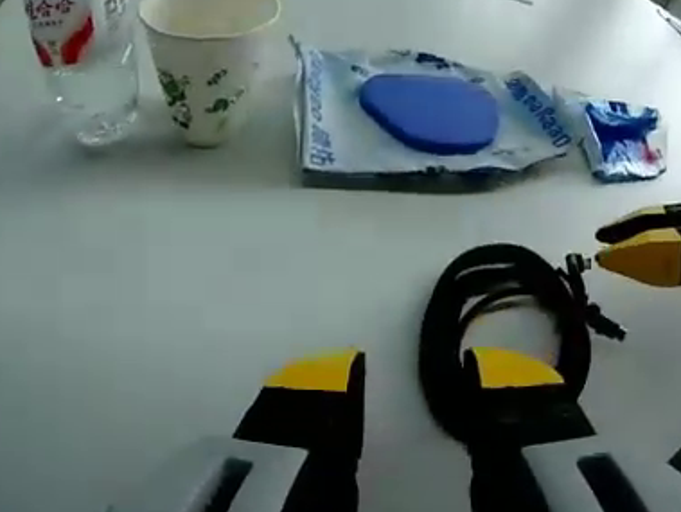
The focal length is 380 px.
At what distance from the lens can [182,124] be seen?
19.1 cm

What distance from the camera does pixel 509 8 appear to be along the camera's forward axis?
1.258 feet

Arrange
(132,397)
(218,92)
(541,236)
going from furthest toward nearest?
(541,236)
(218,92)
(132,397)

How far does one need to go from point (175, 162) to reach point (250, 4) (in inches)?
3.79

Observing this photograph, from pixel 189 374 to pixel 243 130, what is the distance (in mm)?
142

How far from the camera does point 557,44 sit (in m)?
0.363

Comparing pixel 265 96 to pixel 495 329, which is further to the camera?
pixel 265 96

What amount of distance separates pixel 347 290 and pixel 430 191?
0.272ft

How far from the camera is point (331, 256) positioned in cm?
19.2

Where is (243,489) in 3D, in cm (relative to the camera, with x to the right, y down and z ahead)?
(-1.9, 4.1, 5.6)

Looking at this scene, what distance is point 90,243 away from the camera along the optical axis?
0.557 feet

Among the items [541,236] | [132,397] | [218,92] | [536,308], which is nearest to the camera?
[132,397]

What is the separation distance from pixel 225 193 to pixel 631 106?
0.375 meters

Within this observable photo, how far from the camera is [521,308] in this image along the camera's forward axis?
19.5 cm

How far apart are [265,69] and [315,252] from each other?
0.145 metres

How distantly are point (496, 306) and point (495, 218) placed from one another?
0.194 feet

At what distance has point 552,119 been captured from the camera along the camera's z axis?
24.4 cm

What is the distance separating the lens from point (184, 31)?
0.171 meters

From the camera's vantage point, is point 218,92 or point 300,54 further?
point 300,54

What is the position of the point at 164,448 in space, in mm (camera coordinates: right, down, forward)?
(-80, 86, 138)

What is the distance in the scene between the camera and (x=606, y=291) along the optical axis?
209 millimetres

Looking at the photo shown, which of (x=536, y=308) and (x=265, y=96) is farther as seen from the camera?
(x=265, y=96)

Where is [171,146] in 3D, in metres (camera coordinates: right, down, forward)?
(-0.103, -0.059, 0.204)
